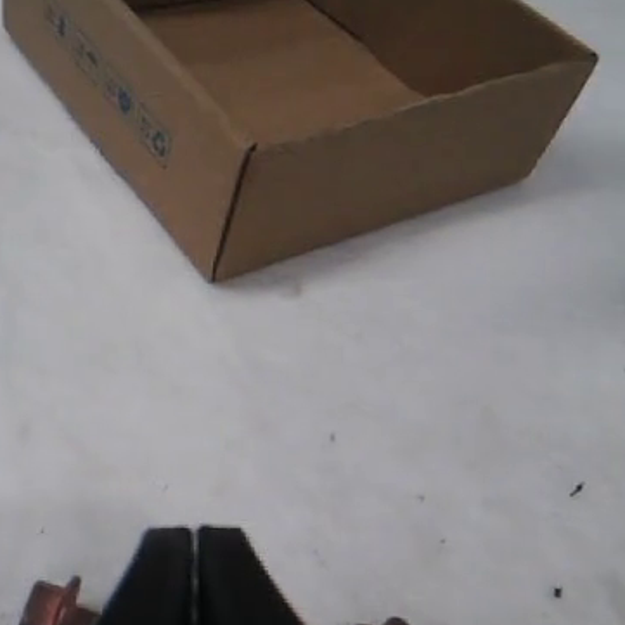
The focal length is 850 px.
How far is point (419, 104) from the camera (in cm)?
25.0
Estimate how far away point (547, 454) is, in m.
0.24
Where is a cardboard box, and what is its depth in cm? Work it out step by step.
Position in the image: (283, 118)
Endpoints: (83, 129), (556, 129)
Span in pixels = 556 - 83 = 473 px
Physical span ≈ 16.6 cm
Depth = focal length × physical span / span in pixels = 850 × 16.6 / 473 = 29.8 cm
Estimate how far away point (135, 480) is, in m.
0.21
